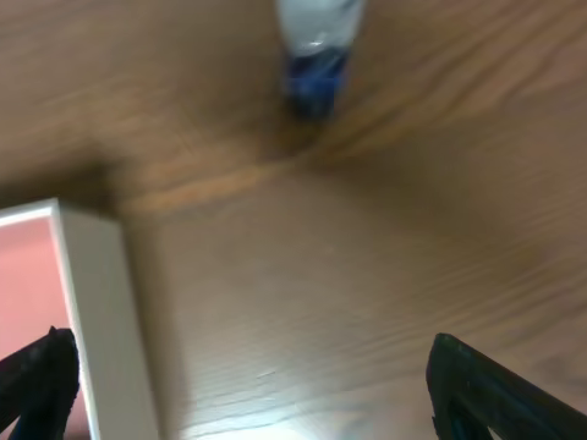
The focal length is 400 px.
the bottle near [319, 22] left or right of hand	Right
the bottle near [319, 22] vert. offset from the tool axis, wrist cam	Up: 7.8 centimeters
the bottle near [319, 22] offset from the gripper tips along pointing direction	15.7 centimeters
